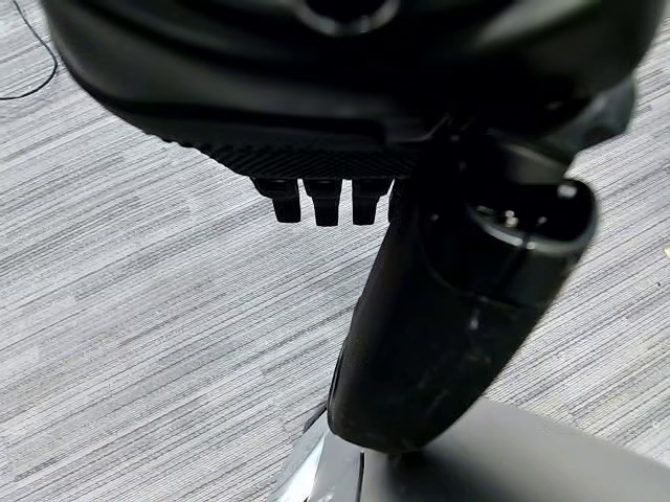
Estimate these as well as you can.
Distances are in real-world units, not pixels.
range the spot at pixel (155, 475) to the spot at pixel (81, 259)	17.1 in
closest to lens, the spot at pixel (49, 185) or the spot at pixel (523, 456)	the spot at pixel (523, 456)
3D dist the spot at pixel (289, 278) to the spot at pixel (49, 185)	21.3 in
